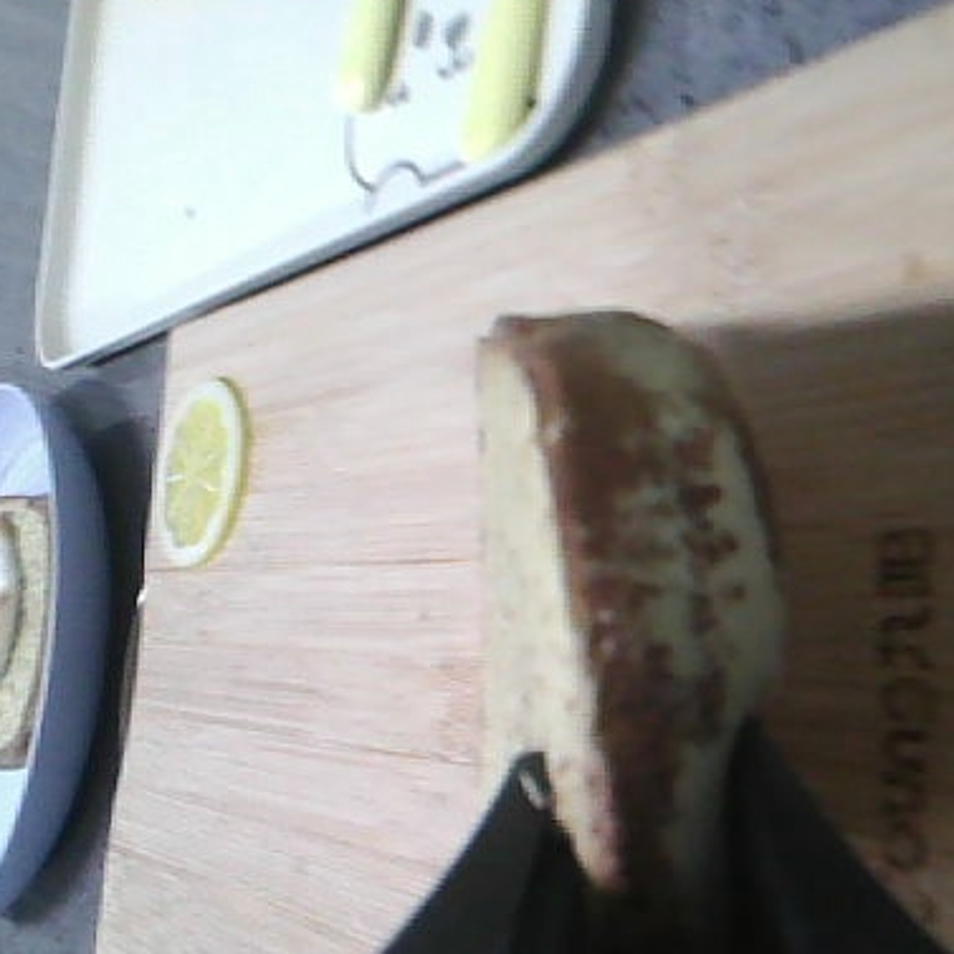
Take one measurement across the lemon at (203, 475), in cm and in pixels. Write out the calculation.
Physical span ≈ 5.7 cm
Endpoints: (203, 383), (203, 560)
Span in the image = 560 - 383 = 177 px
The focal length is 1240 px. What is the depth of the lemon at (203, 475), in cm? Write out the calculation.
Distance = focal length * physical span / span in the image = 1240 * 5.7 / 177 = 39.9 cm
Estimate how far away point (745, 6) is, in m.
0.267
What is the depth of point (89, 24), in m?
0.580
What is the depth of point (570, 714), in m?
0.090
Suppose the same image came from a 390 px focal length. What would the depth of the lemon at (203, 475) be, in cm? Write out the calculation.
Distance = focal length * physical span / span in the image = 390 * 5.7 / 177 = 12.6 cm
